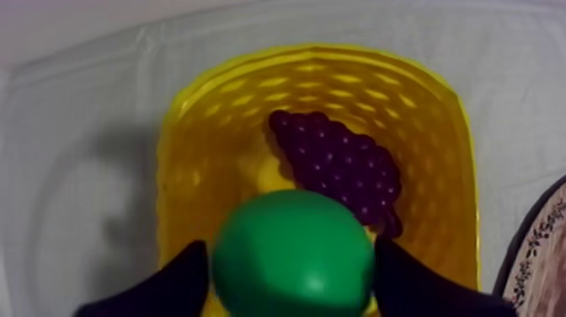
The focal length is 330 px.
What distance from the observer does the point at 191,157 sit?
0.731 feet

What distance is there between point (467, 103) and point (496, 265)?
0.568 feet

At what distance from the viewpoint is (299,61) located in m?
0.22

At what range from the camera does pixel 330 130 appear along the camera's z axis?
0.26 meters

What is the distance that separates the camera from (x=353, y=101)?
0.25 meters

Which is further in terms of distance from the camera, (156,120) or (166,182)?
(156,120)

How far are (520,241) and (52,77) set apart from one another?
1.934 feet

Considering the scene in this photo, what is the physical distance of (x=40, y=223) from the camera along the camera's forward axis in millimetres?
315

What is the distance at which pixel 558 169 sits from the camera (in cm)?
28.0

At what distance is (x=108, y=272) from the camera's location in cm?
30.2

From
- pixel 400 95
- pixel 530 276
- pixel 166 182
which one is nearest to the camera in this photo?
pixel 166 182

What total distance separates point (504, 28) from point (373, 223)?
0.29 metres

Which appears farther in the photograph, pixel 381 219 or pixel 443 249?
pixel 381 219

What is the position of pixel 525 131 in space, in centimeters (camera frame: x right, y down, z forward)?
(27.2, -3.3, 28.8)

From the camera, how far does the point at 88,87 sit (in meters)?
0.33

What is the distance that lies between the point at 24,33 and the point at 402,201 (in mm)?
457

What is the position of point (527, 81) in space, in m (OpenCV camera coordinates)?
(0.288, -0.094, 0.294)
